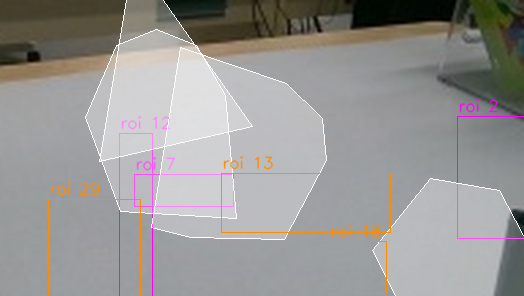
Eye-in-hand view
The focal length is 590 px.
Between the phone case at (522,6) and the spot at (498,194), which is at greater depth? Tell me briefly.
The phone case at (522,6) is further away.
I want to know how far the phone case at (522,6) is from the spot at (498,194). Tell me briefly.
169 mm or so.
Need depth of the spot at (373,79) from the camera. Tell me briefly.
Roughly 496 mm.
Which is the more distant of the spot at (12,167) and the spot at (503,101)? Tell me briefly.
The spot at (503,101) lies farther out.
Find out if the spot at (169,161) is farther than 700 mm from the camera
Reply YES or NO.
NO
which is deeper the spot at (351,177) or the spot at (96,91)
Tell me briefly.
The spot at (96,91).
